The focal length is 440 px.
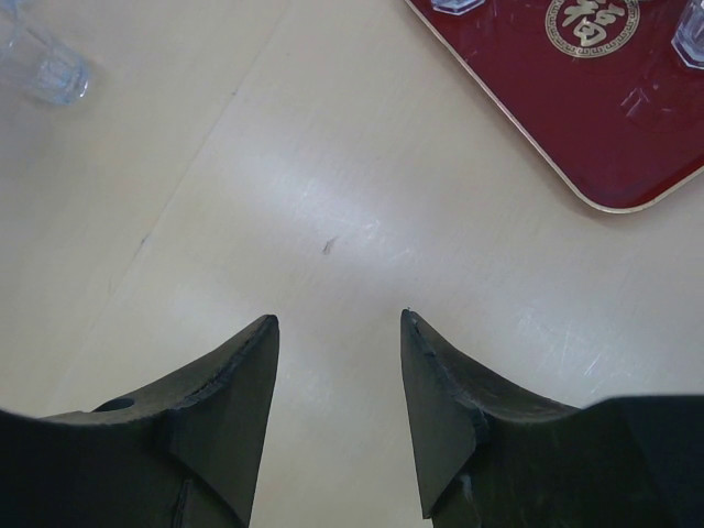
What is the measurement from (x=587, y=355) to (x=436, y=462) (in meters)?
0.206

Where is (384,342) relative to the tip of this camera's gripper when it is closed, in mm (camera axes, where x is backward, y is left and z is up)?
(-139, -25, -31)

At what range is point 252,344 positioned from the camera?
4.38 inches

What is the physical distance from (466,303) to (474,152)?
0.100 m

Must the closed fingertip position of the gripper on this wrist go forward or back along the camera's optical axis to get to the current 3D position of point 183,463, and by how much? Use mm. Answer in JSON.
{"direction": "back", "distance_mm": 83}

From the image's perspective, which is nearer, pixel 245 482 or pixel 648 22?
pixel 245 482

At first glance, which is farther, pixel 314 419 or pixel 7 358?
pixel 7 358

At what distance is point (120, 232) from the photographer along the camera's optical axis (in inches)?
14.13

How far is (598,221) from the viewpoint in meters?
0.261

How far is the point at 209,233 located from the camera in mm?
335

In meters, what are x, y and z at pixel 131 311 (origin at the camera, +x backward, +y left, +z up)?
(-0.346, 0.178, -0.036)

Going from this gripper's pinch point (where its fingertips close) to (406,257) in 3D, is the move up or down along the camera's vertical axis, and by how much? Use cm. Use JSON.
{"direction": "up", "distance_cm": 2.5}

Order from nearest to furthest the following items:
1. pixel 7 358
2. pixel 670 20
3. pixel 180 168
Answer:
1. pixel 670 20
2. pixel 180 168
3. pixel 7 358

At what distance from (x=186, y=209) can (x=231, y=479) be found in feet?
0.947

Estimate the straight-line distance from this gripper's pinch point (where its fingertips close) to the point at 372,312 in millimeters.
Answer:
145

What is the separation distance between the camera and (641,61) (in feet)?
0.867

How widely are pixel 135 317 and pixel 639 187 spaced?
364mm

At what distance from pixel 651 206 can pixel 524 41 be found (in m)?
0.134

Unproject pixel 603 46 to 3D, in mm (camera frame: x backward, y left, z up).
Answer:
(-271, -157, 139)

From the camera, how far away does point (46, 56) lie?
40.8 centimetres

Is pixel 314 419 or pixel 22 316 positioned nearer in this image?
pixel 314 419

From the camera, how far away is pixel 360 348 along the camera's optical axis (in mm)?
292

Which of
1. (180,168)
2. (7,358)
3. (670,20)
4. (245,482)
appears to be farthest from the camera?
(7,358)

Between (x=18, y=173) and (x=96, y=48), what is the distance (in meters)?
0.136

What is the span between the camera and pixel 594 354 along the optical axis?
252 mm

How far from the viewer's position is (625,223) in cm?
25.7

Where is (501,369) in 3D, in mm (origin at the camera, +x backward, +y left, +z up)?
(-266, -90, -62)
